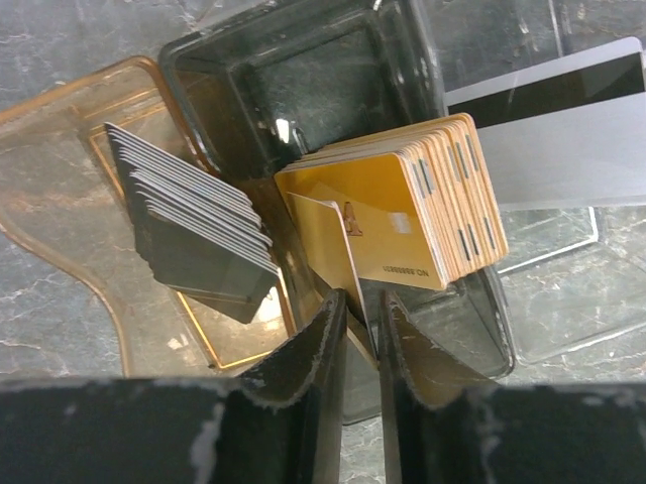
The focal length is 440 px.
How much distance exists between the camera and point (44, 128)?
218 millimetres

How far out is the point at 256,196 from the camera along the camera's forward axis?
179 millimetres

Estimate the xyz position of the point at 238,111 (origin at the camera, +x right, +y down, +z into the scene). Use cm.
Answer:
(-3.8, -6.0, 20.5)

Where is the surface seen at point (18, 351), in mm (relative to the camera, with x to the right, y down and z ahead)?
(-171, 62, 264)

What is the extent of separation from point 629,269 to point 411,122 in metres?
0.145

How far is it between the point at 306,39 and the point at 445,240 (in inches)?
4.41

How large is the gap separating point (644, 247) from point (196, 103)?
9.01 inches

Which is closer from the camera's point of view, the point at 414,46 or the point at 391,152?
the point at 391,152

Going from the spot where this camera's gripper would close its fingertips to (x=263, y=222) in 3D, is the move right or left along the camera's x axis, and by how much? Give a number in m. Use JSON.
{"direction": "left", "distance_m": 0.035}

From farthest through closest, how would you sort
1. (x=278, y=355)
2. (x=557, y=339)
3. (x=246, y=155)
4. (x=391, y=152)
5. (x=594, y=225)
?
(x=557, y=339) > (x=594, y=225) > (x=246, y=155) > (x=391, y=152) > (x=278, y=355)

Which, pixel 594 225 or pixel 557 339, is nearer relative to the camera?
pixel 594 225

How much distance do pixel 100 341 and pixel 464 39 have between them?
24.8 cm

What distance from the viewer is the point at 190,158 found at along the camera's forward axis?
0.158m

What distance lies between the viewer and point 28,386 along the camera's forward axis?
36 mm

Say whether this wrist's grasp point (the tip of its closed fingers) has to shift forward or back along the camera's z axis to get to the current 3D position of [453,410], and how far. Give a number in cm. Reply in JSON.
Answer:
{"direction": "back", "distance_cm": 11.1}

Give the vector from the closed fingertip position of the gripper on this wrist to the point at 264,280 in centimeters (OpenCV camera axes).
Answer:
(-3.6, -0.3, 3.0)

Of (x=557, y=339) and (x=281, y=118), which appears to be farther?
(x=557, y=339)

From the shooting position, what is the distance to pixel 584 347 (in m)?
0.238

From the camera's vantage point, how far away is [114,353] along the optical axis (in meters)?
0.260

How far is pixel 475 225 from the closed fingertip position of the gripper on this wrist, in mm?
49

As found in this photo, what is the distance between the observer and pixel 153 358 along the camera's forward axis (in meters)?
0.260

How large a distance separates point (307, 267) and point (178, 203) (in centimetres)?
6.3

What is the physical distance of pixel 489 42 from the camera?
189mm

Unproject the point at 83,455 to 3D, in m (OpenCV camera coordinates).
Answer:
(-0.017, 0.015, 0.032)

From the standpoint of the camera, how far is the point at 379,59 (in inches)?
7.72

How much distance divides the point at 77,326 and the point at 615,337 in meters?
0.305

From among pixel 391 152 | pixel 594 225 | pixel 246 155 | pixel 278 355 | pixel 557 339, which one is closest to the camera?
pixel 278 355
